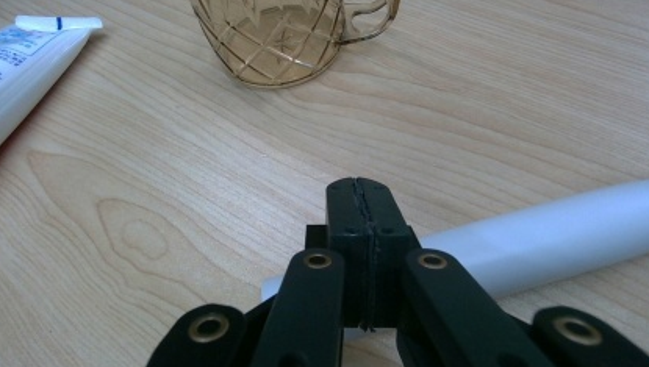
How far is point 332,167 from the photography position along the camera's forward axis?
14.8 cm

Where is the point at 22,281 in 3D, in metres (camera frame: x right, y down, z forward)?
(-0.122, 0.040, 0.137)

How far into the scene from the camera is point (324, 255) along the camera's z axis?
7.3 centimetres

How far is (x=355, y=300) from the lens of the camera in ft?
0.257

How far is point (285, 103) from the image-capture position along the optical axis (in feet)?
0.555

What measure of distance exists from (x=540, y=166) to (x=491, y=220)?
0.039 metres

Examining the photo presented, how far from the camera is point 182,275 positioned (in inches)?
5.16

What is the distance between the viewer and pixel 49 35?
192mm

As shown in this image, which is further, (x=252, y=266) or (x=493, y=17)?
(x=493, y=17)

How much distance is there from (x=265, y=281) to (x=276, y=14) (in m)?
0.108

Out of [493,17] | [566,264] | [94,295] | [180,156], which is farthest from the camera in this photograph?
[493,17]

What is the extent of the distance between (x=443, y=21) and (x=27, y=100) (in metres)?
0.226

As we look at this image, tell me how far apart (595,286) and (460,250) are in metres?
0.061

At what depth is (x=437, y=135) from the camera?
151 mm

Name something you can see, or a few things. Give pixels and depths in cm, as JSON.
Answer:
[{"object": "white toothbrush", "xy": [560, 235], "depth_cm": 11.1}]

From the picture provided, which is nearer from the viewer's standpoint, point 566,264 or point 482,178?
point 566,264

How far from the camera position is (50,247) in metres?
0.143

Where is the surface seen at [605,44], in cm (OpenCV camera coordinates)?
(14.0, -6.9, 16.7)
